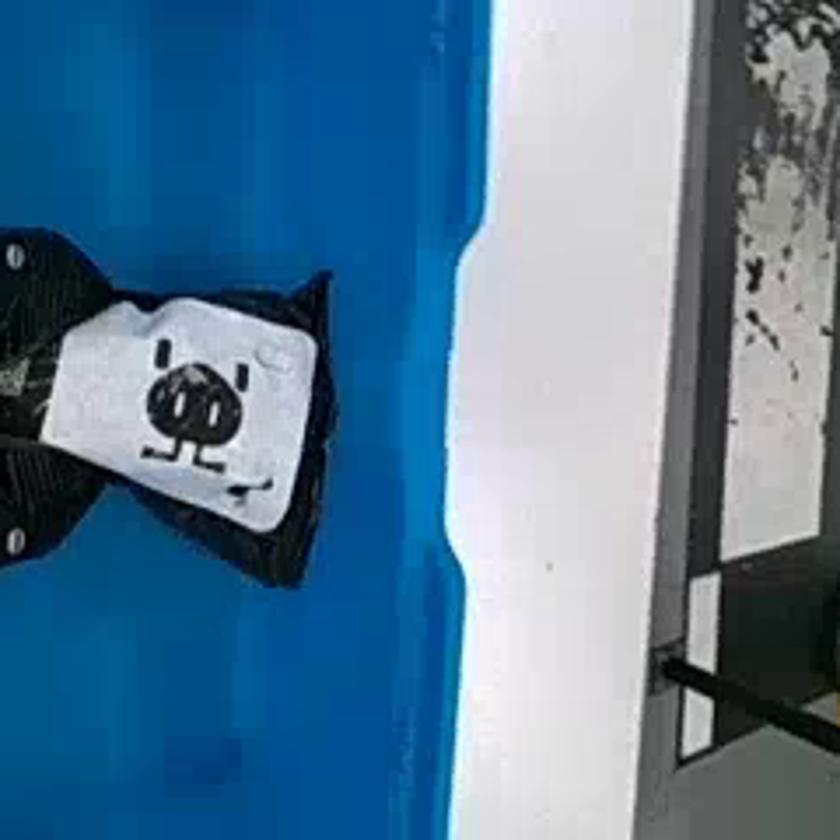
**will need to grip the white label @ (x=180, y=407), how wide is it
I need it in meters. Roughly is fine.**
0.06 meters

